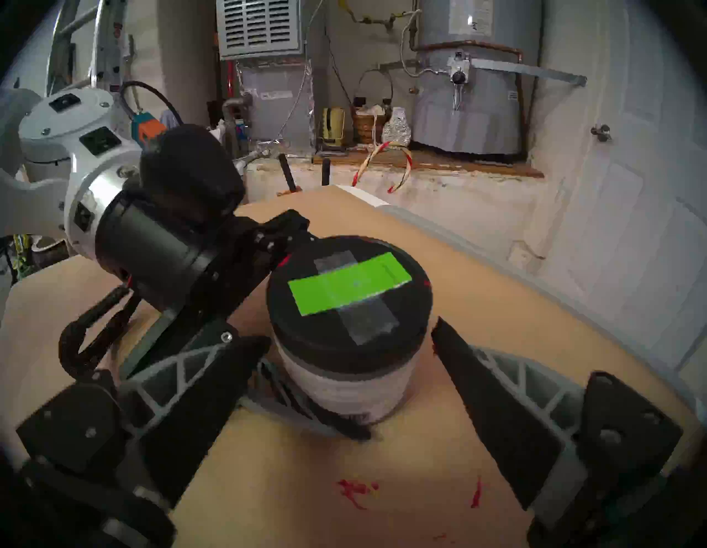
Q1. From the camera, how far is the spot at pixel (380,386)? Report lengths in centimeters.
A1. ~11.0 cm

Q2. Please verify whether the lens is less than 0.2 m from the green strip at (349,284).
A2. Yep

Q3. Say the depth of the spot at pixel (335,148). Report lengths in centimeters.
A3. ~134.1 cm

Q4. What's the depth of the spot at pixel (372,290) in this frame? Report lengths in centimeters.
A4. ~11.5 cm

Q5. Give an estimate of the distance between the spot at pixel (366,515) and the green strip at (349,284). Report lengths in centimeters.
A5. ~10.9 cm

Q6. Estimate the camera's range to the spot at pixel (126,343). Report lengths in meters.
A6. ~0.179 m

